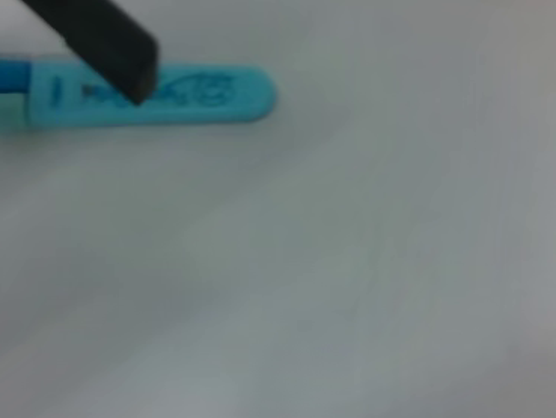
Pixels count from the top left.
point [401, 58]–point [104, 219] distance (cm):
9
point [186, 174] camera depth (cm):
24
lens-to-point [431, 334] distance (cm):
22
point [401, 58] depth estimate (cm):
24
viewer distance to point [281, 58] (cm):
25
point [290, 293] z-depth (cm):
23
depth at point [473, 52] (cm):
24
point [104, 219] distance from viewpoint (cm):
25
